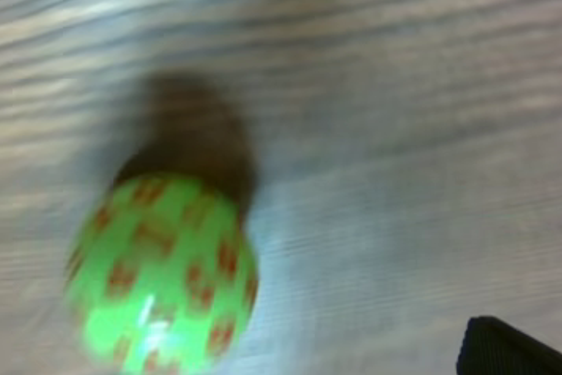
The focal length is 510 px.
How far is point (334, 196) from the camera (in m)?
0.199
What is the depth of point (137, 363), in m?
0.155
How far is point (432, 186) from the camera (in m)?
0.195
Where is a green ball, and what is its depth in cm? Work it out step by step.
Pixel: (162, 279)
Edge pixels: (68, 274), (257, 274)
Apparent size = 257 - 68 = 189 px
Physical size: about 6.0 cm
Depth = focal length * physical size / apparent size = 510 * 6.0 / 189 = 16.2 cm
